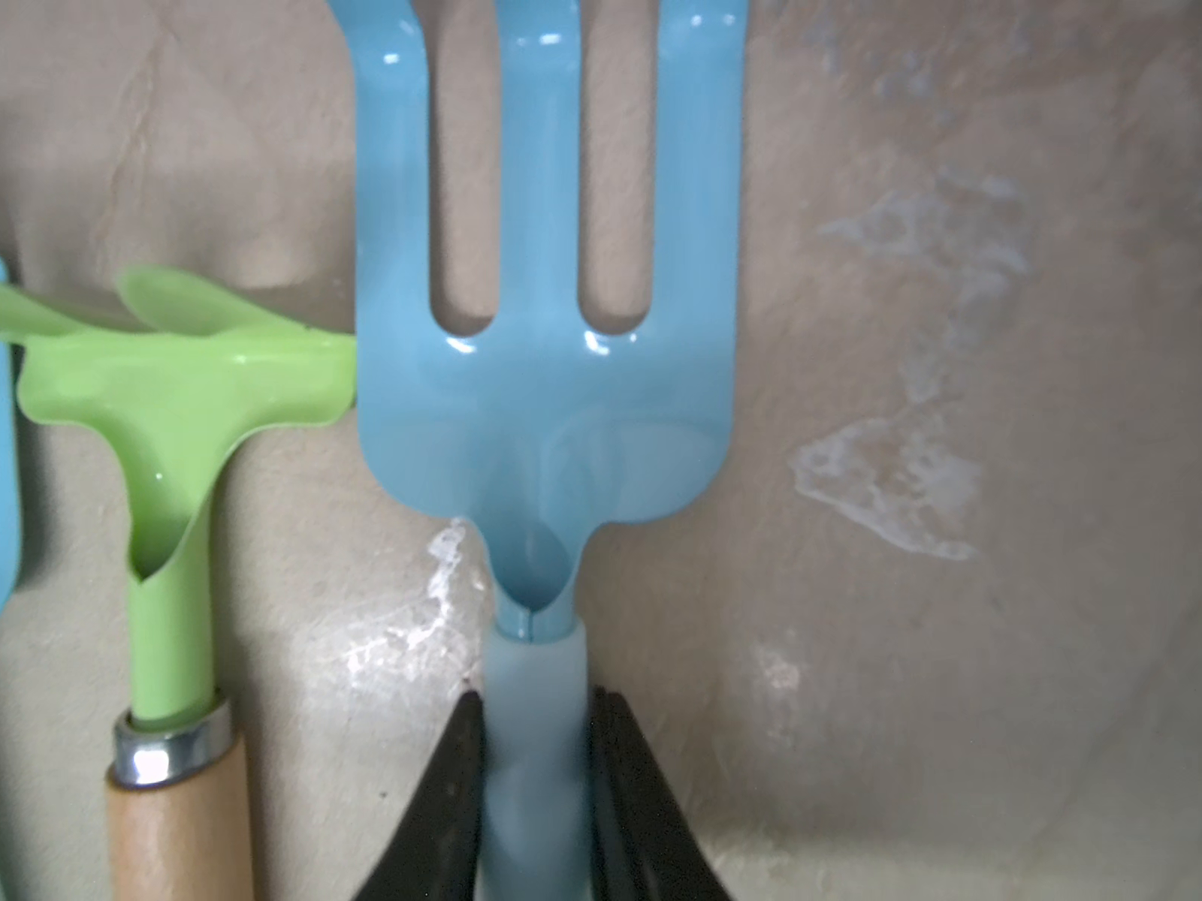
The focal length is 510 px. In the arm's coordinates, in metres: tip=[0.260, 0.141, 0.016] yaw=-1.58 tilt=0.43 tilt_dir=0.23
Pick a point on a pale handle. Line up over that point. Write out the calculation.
Pale handle: at (533, 787)
Spot straight below the gripper: (544, 736)
Gap right in the image ≈ 0.000 m
Gap up in the image ≈ 0.001 m
Image right, in the arm's axes = (cos(yaw), sin(yaw)) = (cos(-1.58), sin(-1.58)) = (-0.009, -1.000)
Image up, in the arm's axes = (-sin(yaw), cos(yaw)) = (1.000, -0.009)
Move = gap right · image right + gap up · image up = 0.000 · (-0.009, -1.000) + 0.001 · (1.000, -0.009) = (0.001, 0.000) m
Target = tip + move = (0.260, 0.141) + (0.001, 0.000) = (0.261, 0.141) m
Distance to move = √(0.001² + 0.000²) = 0.001 m
Already lined up (within 0.02 m)? 0.001 < 0.02, so yes
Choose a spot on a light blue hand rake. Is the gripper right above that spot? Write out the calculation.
Light blue hand rake: at (545, 406)
Spot straight below the gripper: (544, 736)
Gap right in the image ≈ -0.001 m
Gap up in the image ≈ 0.058 m
Image right, in the arm's axes = (cos(yaw), sin(yaw)) = (cos(-1.58), sin(-1.58)) = (-0.009, -1.000)
Image up, in the arm's axes = (-sin(yaw), cos(yaw)) = (1.000, -0.009)
Move = gap right · image right + gap up · image up = -0.001 · (-0.009, -1.000) + 0.058 · (1.000, -0.009) = (0.058, 0.000) m
Target = tip + move = (0.260, 0.141) + (0.058, 0.000) = (0.318, 0.141) m
Distance to move = √(0.058² + 0.000²) = 0.058 m
Lined up (within 0.02 m)? 0.058 ≥ 0.02, so no
